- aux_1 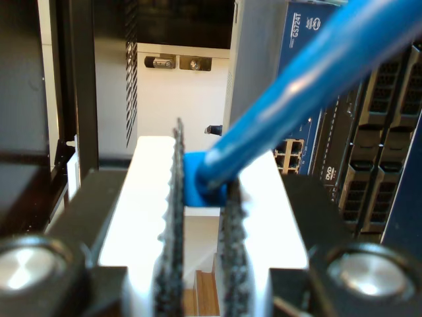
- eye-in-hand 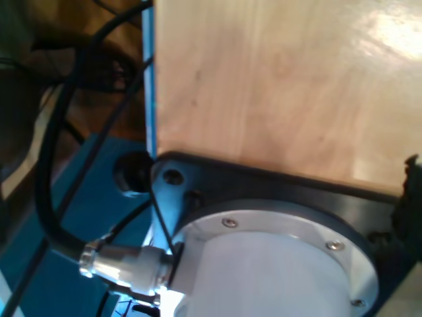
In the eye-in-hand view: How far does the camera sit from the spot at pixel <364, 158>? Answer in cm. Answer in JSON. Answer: {"estimate_cm": 18.1}
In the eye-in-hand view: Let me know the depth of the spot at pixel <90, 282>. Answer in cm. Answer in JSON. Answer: {"estimate_cm": 98.3}
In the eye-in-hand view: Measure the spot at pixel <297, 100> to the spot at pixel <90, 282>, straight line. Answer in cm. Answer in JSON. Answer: {"estimate_cm": 93.3}
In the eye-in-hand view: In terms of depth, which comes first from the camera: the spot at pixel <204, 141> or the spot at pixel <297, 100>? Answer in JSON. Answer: {"estimate": "spot at pixel <297, 100>"}
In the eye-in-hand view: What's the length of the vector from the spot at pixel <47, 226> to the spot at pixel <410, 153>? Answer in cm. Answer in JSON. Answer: {"estimate_cm": 19.1}
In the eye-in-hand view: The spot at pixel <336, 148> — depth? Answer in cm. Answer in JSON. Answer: {"estimate_cm": 18.1}
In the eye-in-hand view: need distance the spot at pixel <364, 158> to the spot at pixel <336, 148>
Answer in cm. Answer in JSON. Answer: {"estimate_cm": 1.3}
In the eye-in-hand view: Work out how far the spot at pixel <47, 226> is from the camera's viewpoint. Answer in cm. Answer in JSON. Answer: {"estimate_cm": 23.0}
